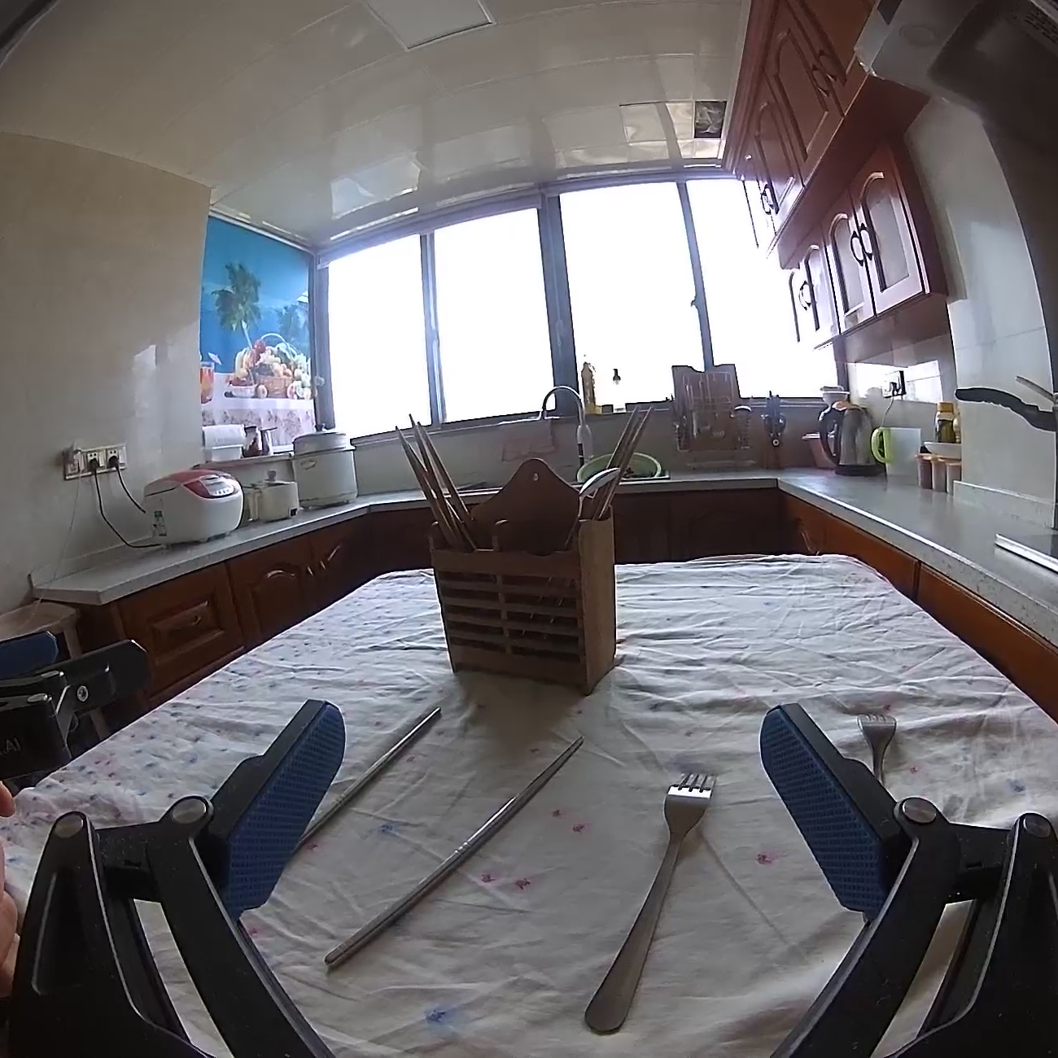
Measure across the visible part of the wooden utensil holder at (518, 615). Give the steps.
Physical size ≈ 15.4 cm
Edge pixels: (442, 619), (614, 603)
Apparent size = √((614 - 442)² + (619 - 603)²) = 173 px
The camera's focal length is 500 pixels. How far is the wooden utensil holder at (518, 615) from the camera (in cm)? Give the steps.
Distance from the camera = focal length × physical size / apparent size = 500 × 15.4 / 173 = 44.5 cm
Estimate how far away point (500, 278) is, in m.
2.202
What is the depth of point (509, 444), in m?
2.163
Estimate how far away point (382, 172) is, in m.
1.666
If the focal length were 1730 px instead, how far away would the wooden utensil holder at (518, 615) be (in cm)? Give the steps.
Distance from the camera = focal length × physical size / apparent size = 1730 × 15.4 / 173 = 154.0 cm
